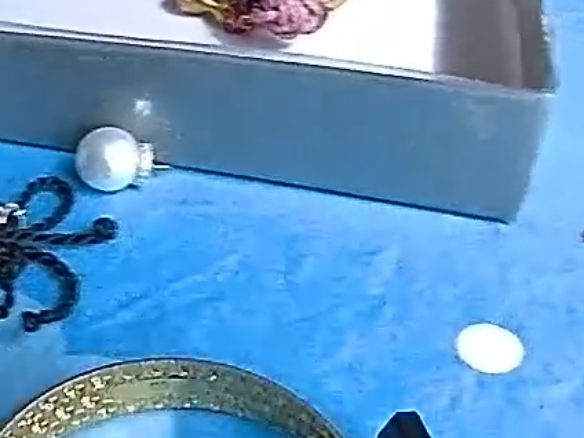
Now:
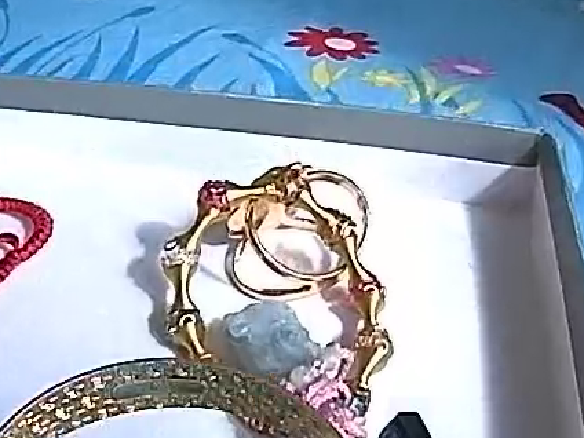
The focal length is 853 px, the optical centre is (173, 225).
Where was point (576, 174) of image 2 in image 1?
out of view
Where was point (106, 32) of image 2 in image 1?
out of view
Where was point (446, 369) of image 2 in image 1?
[402, 16]
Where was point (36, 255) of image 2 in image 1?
out of view
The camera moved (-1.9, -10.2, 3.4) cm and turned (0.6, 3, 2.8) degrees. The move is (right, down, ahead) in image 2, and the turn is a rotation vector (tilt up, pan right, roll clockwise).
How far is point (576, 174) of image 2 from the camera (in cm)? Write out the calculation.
In image 1: out of view, so can't triangulate
Estimated depth ~ 28.9 cm
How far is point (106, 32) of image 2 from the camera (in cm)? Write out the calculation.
In image 1: out of view, so can't triangulate
Estimated depth ~ 37.9 cm
